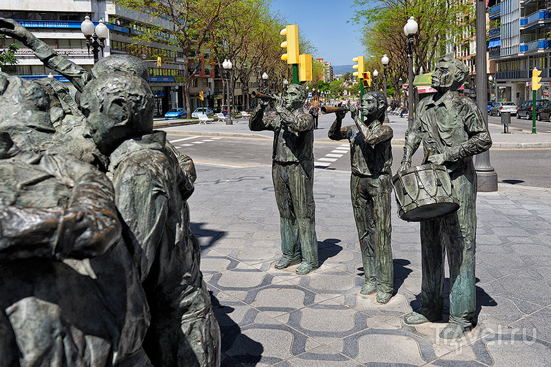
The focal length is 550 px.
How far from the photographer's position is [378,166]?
5.00 metres

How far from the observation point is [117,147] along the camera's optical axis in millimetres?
2006

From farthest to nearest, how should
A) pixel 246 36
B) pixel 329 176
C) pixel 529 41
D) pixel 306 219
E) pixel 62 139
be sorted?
pixel 529 41, pixel 246 36, pixel 329 176, pixel 306 219, pixel 62 139

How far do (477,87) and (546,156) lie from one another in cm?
744

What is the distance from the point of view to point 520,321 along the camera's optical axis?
450 cm

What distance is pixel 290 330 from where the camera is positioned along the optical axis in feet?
14.7

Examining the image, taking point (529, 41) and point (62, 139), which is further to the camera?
point (529, 41)

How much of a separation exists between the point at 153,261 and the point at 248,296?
3323 mm

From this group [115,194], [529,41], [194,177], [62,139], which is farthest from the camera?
[529,41]

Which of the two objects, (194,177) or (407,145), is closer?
(194,177)

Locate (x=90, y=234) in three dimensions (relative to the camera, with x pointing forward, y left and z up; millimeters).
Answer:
(1374, 463, -127)

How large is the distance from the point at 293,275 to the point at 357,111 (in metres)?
1.93

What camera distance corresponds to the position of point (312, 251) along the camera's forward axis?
5.89m

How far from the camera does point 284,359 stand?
4012 millimetres

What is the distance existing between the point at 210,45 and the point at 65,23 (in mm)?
14560

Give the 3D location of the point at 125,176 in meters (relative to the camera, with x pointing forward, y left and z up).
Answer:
(1.81, 0.49, 0.02)

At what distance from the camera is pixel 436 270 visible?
14.6 ft

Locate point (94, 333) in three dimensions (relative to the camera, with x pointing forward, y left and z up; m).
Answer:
(1.61, 0.53, -0.44)

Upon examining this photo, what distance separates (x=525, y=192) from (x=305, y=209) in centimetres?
623

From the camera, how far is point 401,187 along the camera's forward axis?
13.0 ft

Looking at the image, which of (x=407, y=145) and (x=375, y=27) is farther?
(x=375, y=27)

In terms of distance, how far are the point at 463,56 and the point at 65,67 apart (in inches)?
3086

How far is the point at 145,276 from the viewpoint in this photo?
6.25 feet
